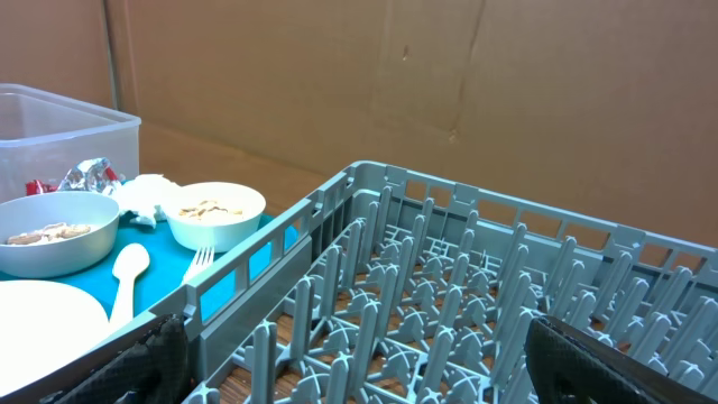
Depth reading at point x=448, y=140?
The camera is 59.1 cm from point x=448, y=140.
From this vantage point, how far off is point x=255, y=247?
The camera is 28.7 cm from point x=255, y=247.
Could you estimate how much farther point x=441, y=155 is from the camera than point x=149, y=379?
Around 52.4 cm, I think.
Camera-to-point x=415, y=327 range?
It's roughly 33.6 cm from the lens.
Length of the straight line joining point x=255, y=247 and point x=415, y=327?
About 16.4 cm apart.
